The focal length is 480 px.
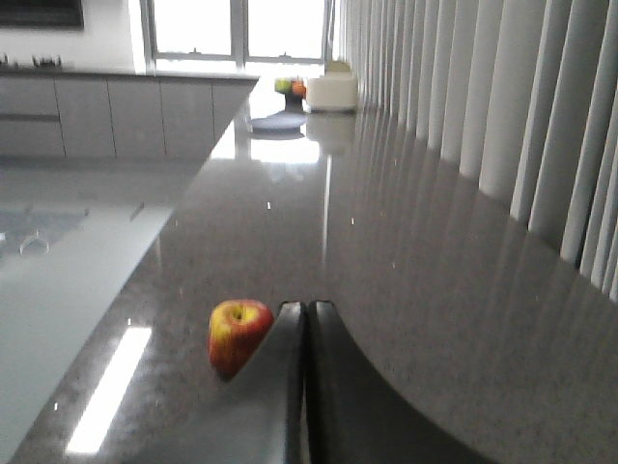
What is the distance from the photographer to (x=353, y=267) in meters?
0.72

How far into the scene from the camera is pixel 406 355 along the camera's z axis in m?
0.53

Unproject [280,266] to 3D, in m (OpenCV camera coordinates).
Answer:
(-0.042, 0.079, 0.717)

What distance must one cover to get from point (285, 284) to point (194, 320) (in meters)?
0.14

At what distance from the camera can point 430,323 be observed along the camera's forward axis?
585 mm

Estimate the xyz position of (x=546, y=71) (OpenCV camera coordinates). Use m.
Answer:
(0.424, -0.255, 0.858)

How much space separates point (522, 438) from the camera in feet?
1.39

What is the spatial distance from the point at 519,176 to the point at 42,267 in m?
2.43

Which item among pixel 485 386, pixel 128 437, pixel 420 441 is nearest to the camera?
pixel 420 441

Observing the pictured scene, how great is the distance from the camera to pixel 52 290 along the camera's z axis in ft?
7.58

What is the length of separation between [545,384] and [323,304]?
0.46 meters

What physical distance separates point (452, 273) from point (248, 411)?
67.6 centimetres

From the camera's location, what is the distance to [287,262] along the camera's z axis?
731 millimetres

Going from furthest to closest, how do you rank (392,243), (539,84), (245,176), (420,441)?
(245,176) → (539,84) → (392,243) → (420,441)

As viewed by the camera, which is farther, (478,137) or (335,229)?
(478,137)

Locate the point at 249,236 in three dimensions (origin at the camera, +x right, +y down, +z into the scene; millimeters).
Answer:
(-102, 39, 826)

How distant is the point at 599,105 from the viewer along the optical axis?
728 millimetres

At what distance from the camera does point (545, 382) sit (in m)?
0.49

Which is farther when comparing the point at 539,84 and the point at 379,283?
the point at 539,84

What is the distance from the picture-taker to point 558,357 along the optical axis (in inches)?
20.92

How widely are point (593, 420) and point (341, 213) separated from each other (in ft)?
1.88

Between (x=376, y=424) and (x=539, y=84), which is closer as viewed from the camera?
(x=376, y=424)

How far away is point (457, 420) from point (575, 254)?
1.473ft
